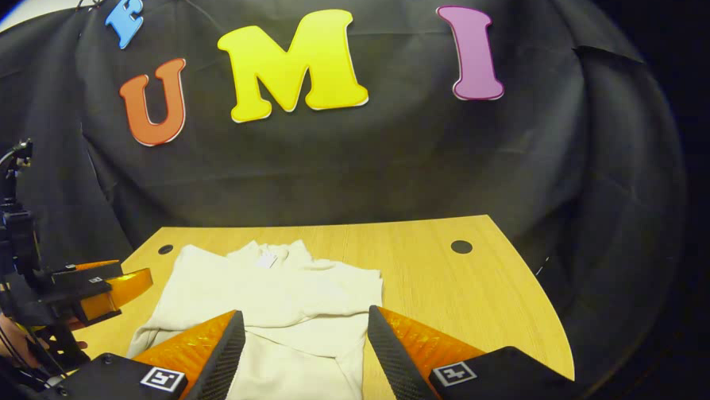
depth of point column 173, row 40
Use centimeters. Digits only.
47.6
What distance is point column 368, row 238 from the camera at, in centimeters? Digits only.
68.1
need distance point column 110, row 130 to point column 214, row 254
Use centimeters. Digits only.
73.2
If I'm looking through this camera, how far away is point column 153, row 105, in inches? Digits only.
22.6
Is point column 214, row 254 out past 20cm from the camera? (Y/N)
Y
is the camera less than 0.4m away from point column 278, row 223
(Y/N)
N
